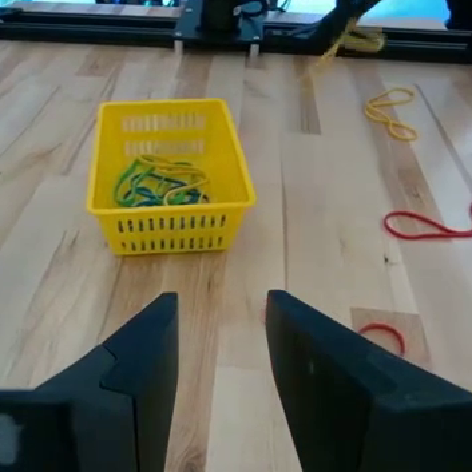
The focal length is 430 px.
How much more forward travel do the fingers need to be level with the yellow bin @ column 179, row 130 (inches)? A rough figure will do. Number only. 13
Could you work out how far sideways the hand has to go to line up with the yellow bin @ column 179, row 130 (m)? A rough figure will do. 0.02 to the left
